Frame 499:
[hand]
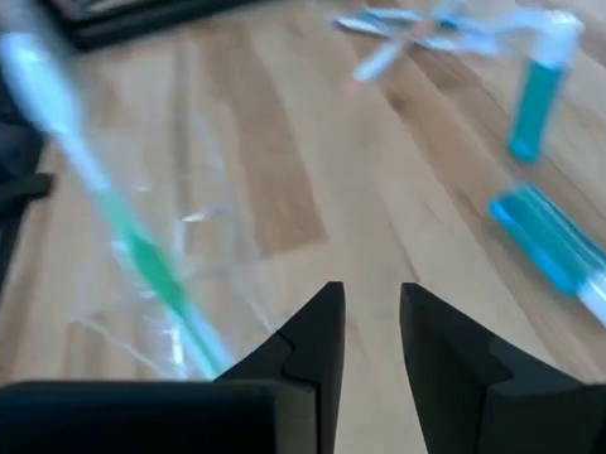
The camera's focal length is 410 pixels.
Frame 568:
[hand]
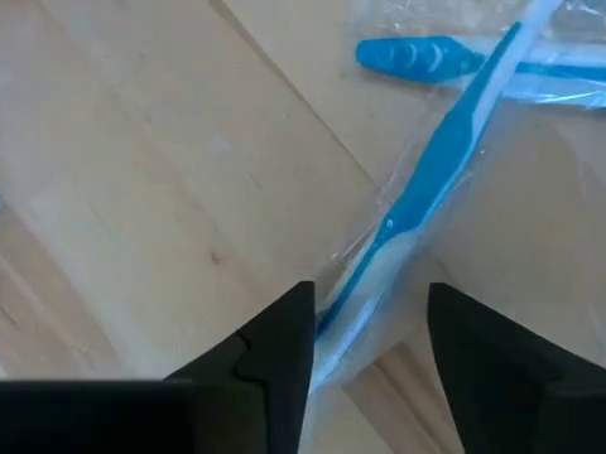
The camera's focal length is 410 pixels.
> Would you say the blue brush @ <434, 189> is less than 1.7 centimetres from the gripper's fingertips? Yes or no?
no
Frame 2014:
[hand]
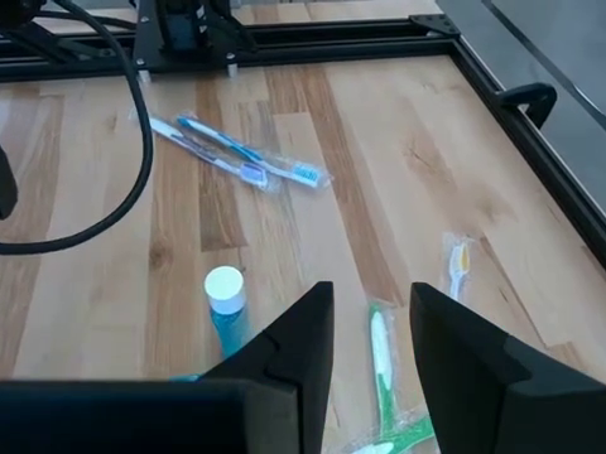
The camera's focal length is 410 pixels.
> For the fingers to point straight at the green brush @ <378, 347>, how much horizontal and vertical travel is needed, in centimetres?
right 2.3 centimetres, down 13.7 centimetres
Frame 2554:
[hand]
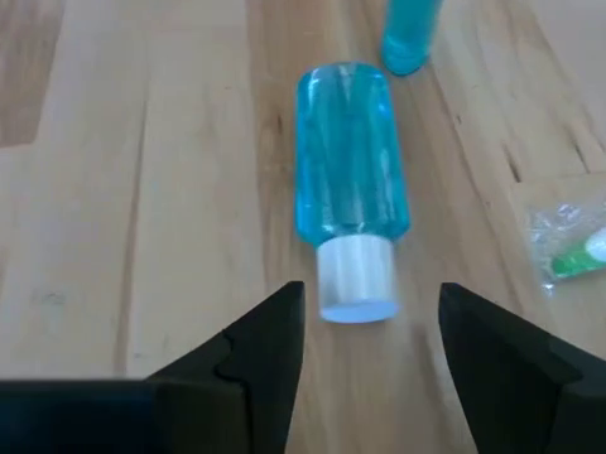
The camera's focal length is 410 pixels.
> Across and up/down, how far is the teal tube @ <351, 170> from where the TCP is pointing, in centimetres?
left 0.5 centimetres, up 2.8 centimetres
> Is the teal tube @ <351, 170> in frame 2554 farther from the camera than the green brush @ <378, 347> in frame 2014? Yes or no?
no
